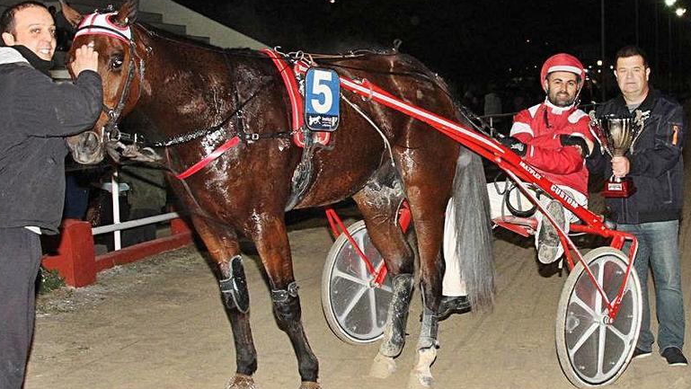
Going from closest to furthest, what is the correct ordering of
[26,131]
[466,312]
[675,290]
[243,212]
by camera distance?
1. [26,131]
2. [243,212]
3. [675,290]
4. [466,312]

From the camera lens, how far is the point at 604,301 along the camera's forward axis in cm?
435

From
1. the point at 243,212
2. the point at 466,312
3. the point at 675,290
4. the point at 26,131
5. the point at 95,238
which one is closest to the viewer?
the point at 26,131

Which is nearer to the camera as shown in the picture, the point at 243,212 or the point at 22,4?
the point at 22,4

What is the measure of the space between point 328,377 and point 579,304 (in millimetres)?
1423

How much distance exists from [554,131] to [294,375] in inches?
79.4

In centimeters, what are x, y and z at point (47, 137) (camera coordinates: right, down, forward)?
(-112, -22, 310)

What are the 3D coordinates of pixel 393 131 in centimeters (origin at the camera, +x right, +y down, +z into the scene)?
(26, -35, 456)

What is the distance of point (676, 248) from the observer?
461 cm

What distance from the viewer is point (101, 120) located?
11.0 ft

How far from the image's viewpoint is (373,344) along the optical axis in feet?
17.3

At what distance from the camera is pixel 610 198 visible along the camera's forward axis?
15.3 feet

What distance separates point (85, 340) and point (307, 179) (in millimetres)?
2214

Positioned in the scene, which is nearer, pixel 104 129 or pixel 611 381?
pixel 104 129

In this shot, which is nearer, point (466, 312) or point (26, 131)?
point (26, 131)

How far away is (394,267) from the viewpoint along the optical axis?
491cm

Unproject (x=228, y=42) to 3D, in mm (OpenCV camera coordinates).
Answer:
(-2334, -3035, 16462)

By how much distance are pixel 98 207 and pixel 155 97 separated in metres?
4.92

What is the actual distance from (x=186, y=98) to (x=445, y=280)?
78.9 inches

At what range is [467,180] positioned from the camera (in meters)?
4.83

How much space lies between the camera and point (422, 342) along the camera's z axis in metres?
4.54

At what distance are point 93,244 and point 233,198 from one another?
139 inches

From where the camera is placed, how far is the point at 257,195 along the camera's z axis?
3857 mm
